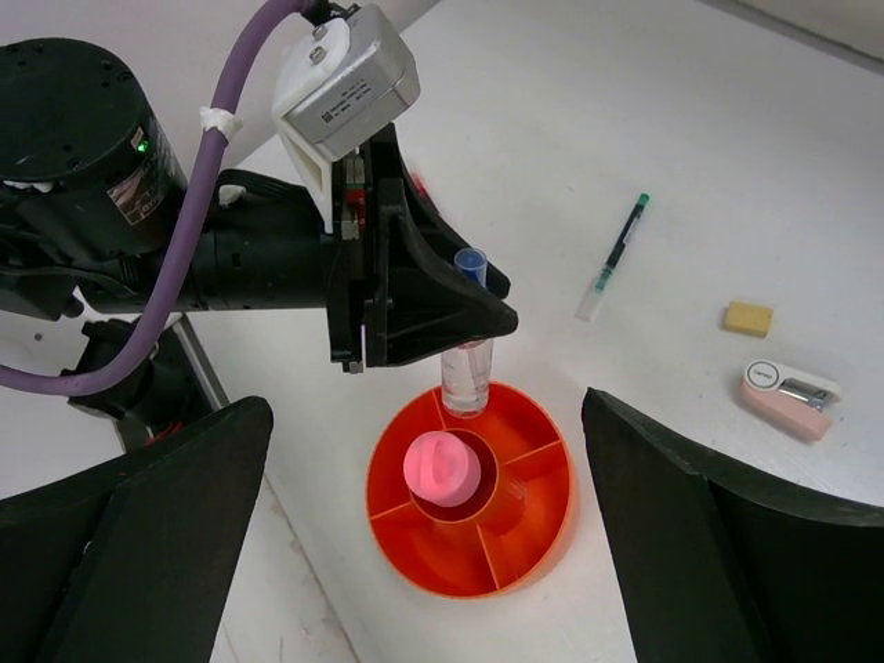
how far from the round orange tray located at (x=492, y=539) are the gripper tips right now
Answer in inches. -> 10.2 inches in a straight line.
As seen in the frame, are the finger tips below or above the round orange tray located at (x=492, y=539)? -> In the frame, the finger tips are above the round orange tray located at (x=492, y=539).
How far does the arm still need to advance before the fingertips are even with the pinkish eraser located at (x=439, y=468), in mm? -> Approx. 66 millimeters.
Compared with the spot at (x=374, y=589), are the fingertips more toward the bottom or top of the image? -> The fingertips are nearer the top of the image than the spot at (x=374, y=589).
